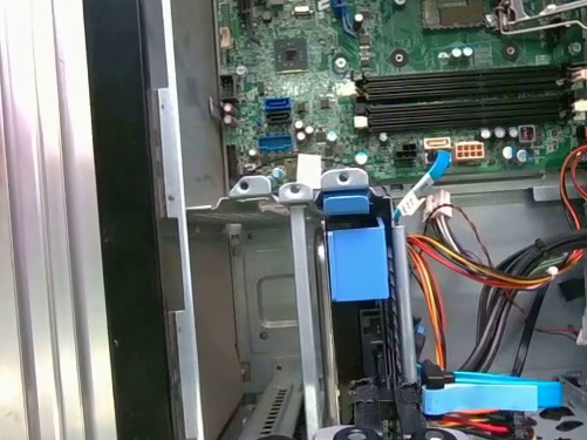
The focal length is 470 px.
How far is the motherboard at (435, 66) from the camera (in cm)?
30.8
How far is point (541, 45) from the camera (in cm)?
31.0
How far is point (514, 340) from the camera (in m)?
0.324
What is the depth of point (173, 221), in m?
0.160
